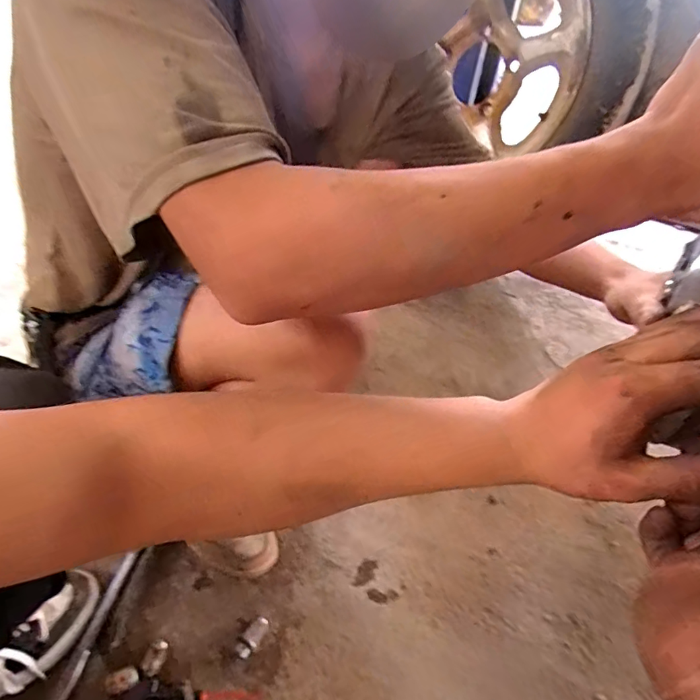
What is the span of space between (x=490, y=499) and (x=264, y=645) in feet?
1.243

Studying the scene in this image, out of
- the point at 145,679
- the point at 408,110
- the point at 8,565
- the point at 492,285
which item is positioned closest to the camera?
the point at 8,565

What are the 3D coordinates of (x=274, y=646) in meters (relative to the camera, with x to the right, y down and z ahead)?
(-0.095, 0.374, 0.574)

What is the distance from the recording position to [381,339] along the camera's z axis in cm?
91.8

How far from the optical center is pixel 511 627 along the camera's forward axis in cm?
59.4

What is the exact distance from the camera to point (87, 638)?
56.5cm

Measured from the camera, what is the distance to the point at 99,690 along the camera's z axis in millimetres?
534

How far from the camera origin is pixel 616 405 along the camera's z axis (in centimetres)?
21.9

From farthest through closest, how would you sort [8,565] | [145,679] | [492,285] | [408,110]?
1. [492,285]
2. [145,679]
3. [408,110]
4. [8,565]

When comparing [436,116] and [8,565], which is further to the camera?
[436,116]

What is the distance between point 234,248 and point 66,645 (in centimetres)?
59.0

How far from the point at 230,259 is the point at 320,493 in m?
0.139

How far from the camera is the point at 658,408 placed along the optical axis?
0.217m

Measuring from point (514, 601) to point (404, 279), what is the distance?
1.818 feet

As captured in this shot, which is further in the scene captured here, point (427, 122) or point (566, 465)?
point (427, 122)

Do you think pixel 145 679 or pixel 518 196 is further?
pixel 145 679

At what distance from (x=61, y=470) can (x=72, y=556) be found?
0.048 m

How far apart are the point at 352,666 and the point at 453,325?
0.655 metres

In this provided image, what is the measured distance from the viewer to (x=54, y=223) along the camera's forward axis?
1.492 ft

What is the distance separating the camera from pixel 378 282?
0.831ft

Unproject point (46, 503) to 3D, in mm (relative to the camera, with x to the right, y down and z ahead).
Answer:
(-137, 69, 206)

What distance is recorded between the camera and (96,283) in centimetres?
49.8

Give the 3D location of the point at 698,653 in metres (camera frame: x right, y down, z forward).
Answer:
(0.121, 0.105, 0.158)
